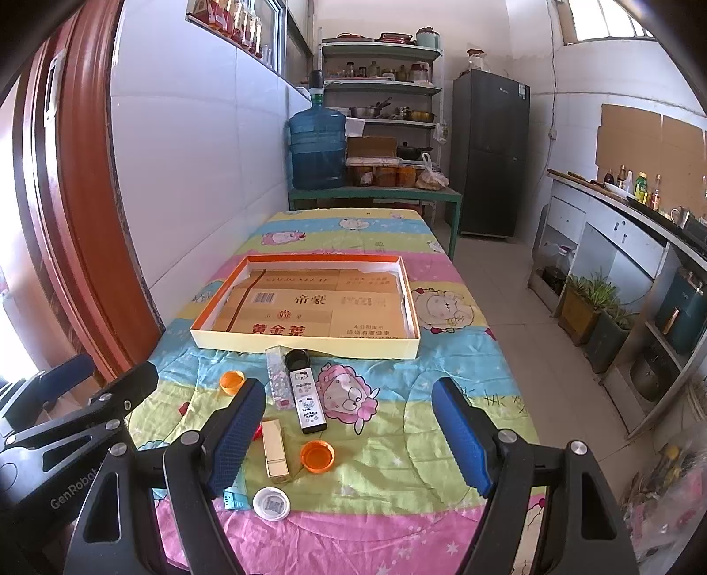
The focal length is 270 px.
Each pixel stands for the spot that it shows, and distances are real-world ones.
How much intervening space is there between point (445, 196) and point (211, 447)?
1305mm

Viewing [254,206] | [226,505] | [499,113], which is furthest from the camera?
[499,113]

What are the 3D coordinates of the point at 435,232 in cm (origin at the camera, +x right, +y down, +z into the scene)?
(72.6, -66.7, 221.4)

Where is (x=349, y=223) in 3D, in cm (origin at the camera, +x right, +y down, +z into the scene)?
(-0.6, -24.8, 76.0)

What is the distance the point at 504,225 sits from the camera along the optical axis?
2.08 meters

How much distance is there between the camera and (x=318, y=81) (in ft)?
2.96

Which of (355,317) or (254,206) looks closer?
(355,317)

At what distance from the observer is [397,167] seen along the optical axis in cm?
115.7

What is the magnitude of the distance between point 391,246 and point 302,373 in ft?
1.36

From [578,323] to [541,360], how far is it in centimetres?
31.8

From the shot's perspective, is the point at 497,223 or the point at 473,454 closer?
the point at 473,454

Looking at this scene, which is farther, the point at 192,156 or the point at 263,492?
the point at 192,156

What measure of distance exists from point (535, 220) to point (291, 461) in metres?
2.54

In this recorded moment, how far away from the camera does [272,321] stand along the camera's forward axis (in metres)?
0.39

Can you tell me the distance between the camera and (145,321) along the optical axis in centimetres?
32.4

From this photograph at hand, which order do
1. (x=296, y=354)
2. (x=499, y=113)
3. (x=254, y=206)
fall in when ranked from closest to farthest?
(x=296, y=354)
(x=254, y=206)
(x=499, y=113)

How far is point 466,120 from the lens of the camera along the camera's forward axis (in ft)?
5.29

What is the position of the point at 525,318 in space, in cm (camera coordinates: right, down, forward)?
(92.8, 4.7, 123.3)

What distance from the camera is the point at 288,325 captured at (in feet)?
1.25

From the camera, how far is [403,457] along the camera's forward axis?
0.23m

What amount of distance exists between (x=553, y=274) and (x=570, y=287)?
0.869 feet

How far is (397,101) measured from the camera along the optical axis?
189.6cm

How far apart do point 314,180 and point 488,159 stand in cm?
153.2
